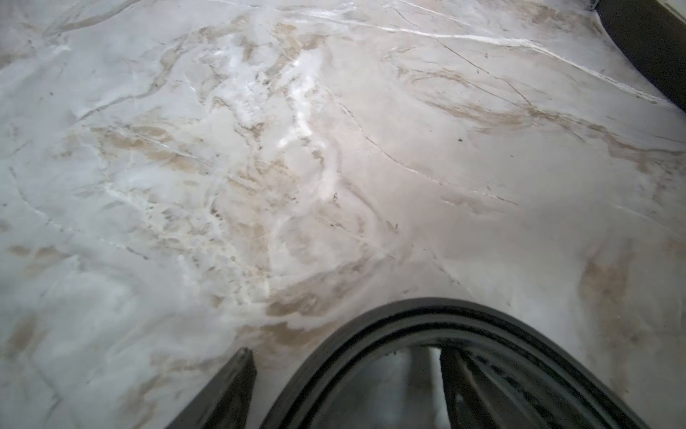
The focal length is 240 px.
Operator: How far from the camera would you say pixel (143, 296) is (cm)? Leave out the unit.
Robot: 10.2
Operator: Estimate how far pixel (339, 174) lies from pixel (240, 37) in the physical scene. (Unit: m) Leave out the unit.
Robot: 0.147
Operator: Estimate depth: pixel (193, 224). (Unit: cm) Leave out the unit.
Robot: 11.8
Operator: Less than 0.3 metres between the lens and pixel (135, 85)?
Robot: yes
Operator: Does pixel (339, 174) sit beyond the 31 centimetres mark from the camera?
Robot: no
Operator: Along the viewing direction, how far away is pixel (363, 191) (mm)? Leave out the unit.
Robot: 134
